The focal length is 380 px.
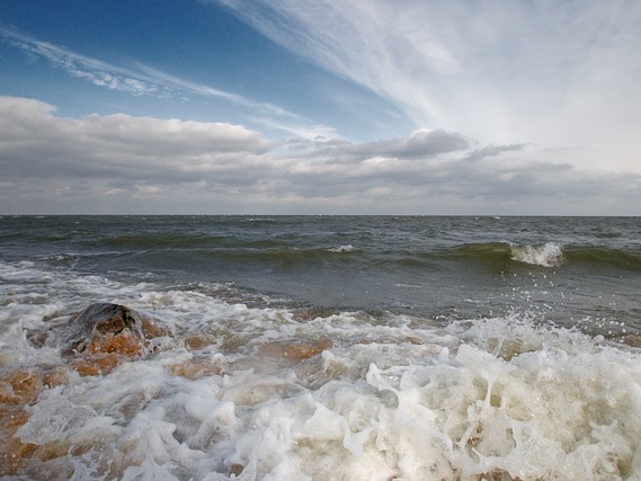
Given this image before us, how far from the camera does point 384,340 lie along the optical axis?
450cm

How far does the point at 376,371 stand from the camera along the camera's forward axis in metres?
2.97

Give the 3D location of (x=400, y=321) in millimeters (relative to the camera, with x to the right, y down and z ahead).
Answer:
(1170, 1192, 5523)

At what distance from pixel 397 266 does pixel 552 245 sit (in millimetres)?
6908

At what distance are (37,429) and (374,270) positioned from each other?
28.9 feet

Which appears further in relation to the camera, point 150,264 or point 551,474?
point 150,264

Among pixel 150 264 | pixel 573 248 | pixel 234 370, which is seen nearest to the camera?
pixel 234 370

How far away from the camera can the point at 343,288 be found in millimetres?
8231

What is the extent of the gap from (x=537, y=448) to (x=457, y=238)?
62.7 ft

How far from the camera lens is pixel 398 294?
25.0 ft

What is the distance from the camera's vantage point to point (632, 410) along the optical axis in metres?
2.46

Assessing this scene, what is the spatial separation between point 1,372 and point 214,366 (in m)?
1.93

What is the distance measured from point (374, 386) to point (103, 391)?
7.32ft

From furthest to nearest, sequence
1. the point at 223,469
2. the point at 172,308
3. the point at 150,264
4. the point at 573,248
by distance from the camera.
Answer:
the point at 573,248 > the point at 150,264 > the point at 172,308 > the point at 223,469

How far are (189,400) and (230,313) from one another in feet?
9.56

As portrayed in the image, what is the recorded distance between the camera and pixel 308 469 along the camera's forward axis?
2139 millimetres

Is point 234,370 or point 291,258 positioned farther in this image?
point 291,258

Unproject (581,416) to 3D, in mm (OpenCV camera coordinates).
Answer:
(1713, 1154, 2500)

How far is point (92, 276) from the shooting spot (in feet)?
30.5

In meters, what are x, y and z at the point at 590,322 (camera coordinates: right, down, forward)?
(3.94, 1.20, 5.56)

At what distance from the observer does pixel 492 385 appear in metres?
2.69

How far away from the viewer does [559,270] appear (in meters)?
11.0

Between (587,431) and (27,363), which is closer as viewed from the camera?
(587,431)
